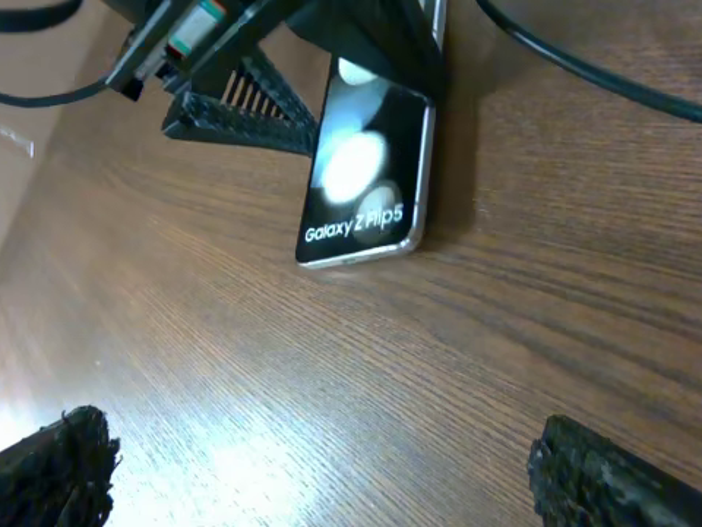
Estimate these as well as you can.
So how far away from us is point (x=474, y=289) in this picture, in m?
Around 0.174 m.
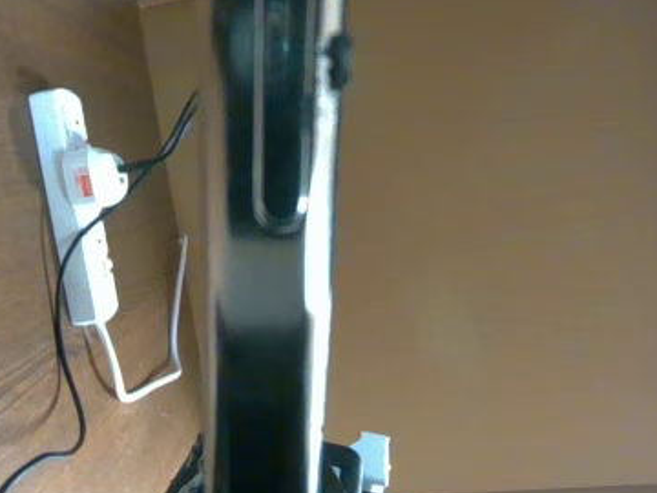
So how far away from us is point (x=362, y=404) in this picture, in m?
Around 0.927 m.
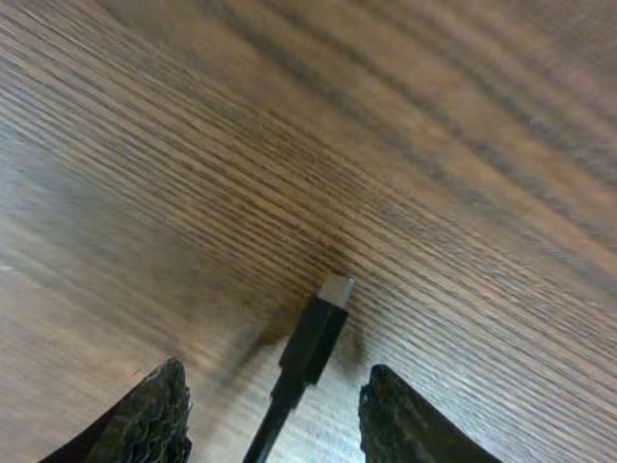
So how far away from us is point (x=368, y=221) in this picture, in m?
Around 0.102 m.
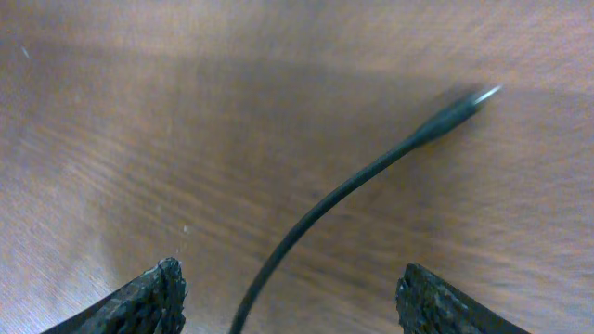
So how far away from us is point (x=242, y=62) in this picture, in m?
Around 0.182 m.
